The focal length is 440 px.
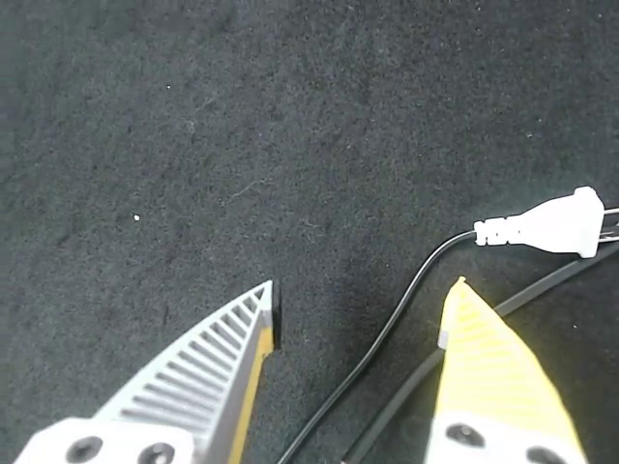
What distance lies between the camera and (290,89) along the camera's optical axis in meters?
0.18

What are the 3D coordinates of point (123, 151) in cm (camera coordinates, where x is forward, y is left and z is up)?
(17.9, 7.1, 3.0)

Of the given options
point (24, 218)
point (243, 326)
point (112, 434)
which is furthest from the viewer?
point (24, 218)

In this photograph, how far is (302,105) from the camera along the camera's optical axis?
17.8cm

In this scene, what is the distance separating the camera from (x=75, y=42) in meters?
0.19

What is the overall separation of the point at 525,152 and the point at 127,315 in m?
0.17

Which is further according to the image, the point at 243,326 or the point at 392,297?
the point at 392,297

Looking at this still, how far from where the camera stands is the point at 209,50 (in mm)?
184

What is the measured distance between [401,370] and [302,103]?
0.11 meters

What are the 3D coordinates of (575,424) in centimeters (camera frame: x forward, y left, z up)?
(15.4, -9.7, -6.9)

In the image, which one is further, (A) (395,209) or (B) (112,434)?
(A) (395,209)

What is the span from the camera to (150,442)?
0.07 metres

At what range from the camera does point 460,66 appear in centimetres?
17.8

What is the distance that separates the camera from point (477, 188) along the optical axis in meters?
0.17

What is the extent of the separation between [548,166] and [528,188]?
1.2 centimetres

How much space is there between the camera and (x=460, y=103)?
17.5 centimetres

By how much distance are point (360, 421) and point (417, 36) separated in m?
0.15

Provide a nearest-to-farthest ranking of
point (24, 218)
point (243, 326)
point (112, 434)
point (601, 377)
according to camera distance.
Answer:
1. point (112, 434)
2. point (243, 326)
3. point (601, 377)
4. point (24, 218)

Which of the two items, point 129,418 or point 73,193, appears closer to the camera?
point 129,418

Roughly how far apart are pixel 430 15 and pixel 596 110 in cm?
7.5

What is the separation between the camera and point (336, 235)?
0.553 feet

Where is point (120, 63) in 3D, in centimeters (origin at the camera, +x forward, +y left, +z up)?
(18.5, 7.5, 6.8)
